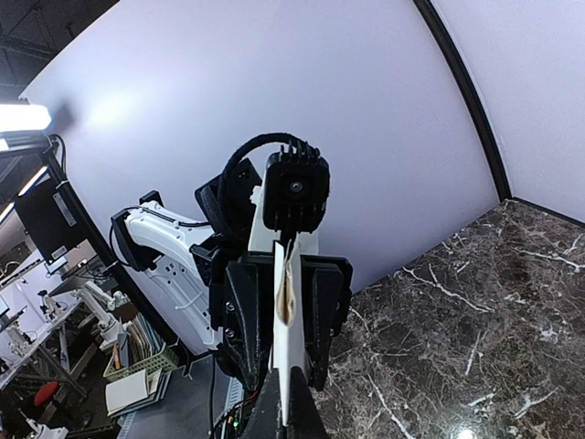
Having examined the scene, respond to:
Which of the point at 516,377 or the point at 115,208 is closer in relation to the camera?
the point at 516,377

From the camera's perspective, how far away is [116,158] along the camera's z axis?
0.674 m

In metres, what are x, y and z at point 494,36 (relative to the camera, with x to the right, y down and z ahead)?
(0.431, -0.375, 0.462)

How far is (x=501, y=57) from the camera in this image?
1.583ft

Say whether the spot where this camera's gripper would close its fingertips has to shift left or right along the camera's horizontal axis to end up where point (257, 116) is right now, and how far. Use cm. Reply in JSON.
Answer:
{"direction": "left", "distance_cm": 5.9}

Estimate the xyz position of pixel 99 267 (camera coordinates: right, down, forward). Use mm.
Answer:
(-614, 157, 912)

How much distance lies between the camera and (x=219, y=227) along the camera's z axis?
30.2cm

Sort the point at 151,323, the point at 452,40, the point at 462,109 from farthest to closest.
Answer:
1. the point at 151,323
2. the point at 462,109
3. the point at 452,40

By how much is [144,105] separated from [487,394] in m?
0.849

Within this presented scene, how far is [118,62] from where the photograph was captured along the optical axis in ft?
2.010

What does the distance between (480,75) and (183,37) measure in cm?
69.9

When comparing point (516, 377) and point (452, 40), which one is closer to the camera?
point (516, 377)

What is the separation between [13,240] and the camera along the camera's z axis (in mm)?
3126

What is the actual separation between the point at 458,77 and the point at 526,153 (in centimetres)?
24.9

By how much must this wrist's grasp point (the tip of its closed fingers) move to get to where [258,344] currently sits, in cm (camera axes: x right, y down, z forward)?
(-1.4, 1.2, 5.8)

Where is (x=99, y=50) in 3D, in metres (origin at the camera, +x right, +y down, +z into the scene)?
(-0.453, -0.415, 0.600)

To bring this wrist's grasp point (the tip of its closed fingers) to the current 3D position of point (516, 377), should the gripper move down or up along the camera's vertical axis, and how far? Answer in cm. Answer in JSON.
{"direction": "down", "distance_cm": 16.5}

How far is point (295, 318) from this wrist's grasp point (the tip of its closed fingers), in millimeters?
24

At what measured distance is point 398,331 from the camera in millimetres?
540

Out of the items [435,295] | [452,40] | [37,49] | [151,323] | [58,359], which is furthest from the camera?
[58,359]

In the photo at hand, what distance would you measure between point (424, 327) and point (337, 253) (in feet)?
0.974

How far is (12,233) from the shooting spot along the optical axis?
3.146m

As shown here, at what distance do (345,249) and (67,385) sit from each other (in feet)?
11.160

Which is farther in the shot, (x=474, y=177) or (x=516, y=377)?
(x=474, y=177)

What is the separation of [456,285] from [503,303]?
0.391 feet

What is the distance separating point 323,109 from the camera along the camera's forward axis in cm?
66.7

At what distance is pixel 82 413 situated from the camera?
2.165 m
